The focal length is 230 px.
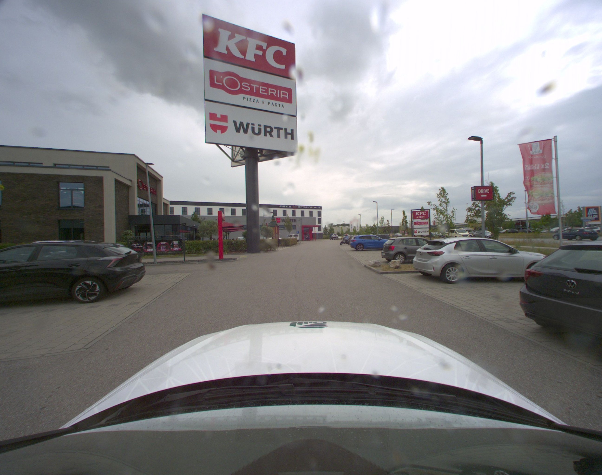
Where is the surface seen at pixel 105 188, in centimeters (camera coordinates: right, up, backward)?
(-1593, 377, -1795)

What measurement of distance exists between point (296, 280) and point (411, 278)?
3989 millimetres

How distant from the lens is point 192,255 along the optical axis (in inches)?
753

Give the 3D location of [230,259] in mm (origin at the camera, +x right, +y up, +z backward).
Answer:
(-5008, -1539, -15204)

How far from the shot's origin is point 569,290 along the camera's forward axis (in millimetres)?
2891

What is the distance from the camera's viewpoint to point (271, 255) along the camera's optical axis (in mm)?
17917

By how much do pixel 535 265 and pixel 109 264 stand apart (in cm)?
875

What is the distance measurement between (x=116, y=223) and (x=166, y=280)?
15486 mm

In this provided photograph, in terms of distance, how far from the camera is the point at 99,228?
58.4 ft

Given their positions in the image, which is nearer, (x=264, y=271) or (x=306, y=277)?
(x=306, y=277)

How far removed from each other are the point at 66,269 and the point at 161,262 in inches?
373

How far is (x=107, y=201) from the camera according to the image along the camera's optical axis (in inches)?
708

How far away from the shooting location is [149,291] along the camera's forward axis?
6633 mm

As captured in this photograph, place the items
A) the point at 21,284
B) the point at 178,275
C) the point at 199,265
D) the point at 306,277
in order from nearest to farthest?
1. the point at 21,284
2. the point at 306,277
3. the point at 178,275
4. the point at 199,265

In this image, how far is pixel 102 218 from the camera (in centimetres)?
1788

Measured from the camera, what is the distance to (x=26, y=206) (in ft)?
54.7

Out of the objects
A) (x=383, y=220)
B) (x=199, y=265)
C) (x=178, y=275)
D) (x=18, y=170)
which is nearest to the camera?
(x=178, y=275)

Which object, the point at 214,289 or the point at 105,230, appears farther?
the point at 105,230

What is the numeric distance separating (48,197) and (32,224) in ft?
7.41

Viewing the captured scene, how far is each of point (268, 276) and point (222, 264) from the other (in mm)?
5321

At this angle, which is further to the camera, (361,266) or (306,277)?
(361,266)

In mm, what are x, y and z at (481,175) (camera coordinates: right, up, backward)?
(8038, 2743, -10250)

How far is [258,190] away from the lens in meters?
21.4
